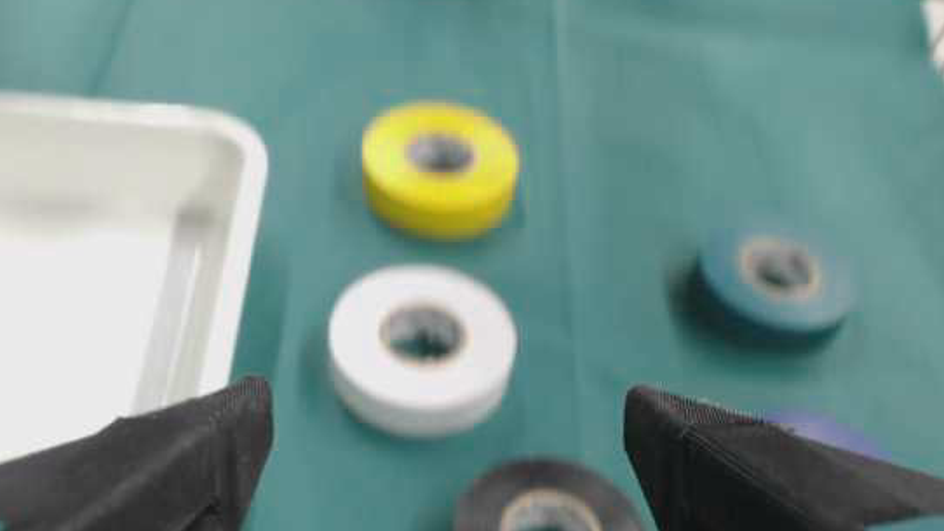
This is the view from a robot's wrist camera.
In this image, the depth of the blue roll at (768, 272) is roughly 50 cm.
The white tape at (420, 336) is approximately 7 cm in width.
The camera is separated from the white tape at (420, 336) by 46 cm.
